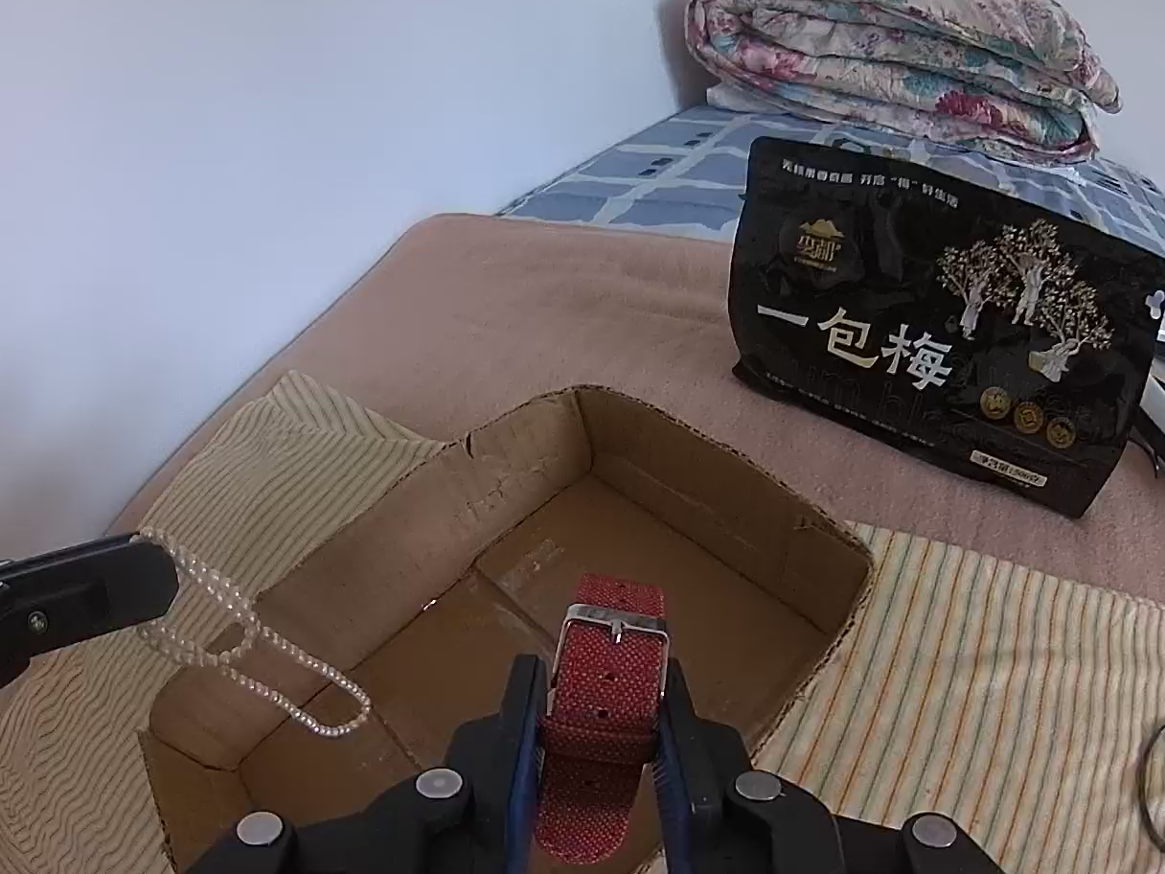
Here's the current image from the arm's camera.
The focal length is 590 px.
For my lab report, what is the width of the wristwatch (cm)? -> 2.0 cm
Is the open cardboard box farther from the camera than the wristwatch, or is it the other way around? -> the open cardboard box
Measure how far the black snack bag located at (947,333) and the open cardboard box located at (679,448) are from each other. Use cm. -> 15.9 cm
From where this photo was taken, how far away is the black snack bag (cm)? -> 24.9 cm
